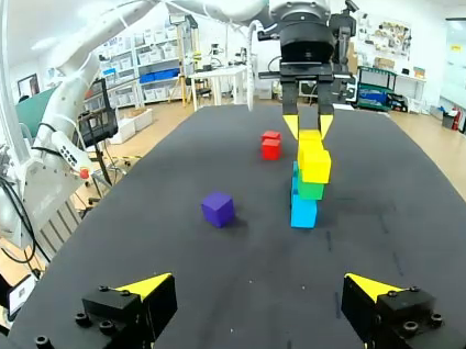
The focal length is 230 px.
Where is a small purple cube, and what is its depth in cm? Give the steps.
Position in the image: (218, 204)
Endpoints: (207, 196), (230, 220)
Size in pixels = sqrt((230 - 207)^2 + (220 - 196)^2) = 33 px
Physical size: about 4.3 cm
Distance from the camera = focal length * physical size / size in pixels = 230 * 4.3 / 33 = 30.0 cm
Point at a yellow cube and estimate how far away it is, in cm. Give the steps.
Position in the image: (315, 168)
Endpoints: (314, 183), (316, 149)
Size in pixels = sqrt((316 - 314)^2 + (183 - 149)^2) = 34 px
Physical size: about 4.0 cm
Distance from the camera = focal length * physical size / size in pixels = 230 * 4.0 / 34 = 27.1 cm
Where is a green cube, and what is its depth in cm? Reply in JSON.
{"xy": [310, 190], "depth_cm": 27.1}
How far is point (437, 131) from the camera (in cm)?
303.5
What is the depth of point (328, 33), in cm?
22.4
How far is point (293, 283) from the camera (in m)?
0.226
